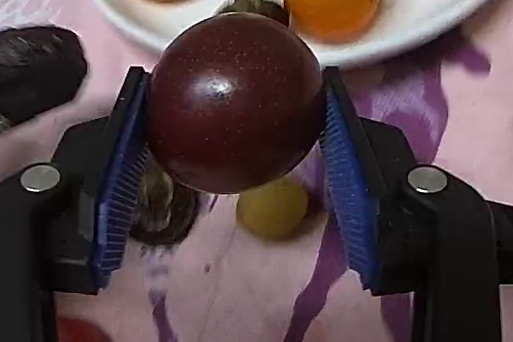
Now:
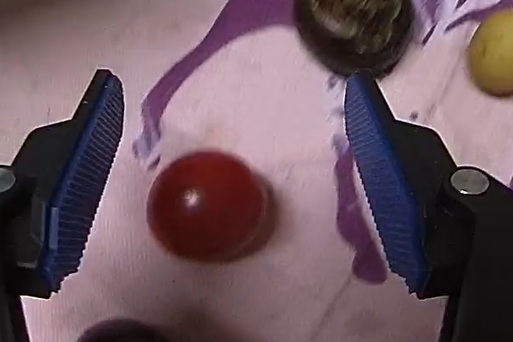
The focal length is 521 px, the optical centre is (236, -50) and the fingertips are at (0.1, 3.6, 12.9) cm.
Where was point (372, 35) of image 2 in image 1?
[155, 217]
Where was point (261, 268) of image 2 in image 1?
out of view
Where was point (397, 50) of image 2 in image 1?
[184, 221]
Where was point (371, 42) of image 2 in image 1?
[155, 223]
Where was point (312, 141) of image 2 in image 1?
[134, 297]
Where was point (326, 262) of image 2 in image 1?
out of view
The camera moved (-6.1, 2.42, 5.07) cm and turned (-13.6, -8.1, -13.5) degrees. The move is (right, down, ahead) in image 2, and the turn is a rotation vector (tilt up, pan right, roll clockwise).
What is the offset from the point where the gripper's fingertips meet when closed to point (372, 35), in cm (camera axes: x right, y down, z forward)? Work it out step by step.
In image 1: (155, 217)
Lens distortion: too large to triangulate
Estimated depth ~ 14.5 cm
Right of the camera ~ 3.9 cm
Down from the camera ~ 2.5 cm
From the fingertips = (right, down, depth) - fingertips = (3.9, 2.5, 14.5) - (0.1, 3.6, 12.9) = (3.8, -1.1, 1.6) cm
Is that point where the fingertips would close? no
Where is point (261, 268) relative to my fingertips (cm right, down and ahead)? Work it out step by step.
In image 1: out of view, so can't triangulate
Estimated depth ~ 12.2 cm
Right of the camera ~ 0.7 cm
Down from the camera ~ 8.6 cm
From the fingertips = (right, down, depth) - fingertips = (0.7, 8.6, 12.2) - (0.1, 3.6, 12.9) = (0.6, 5.0, -0.7) cm
Is that point where the fingertips would close? no
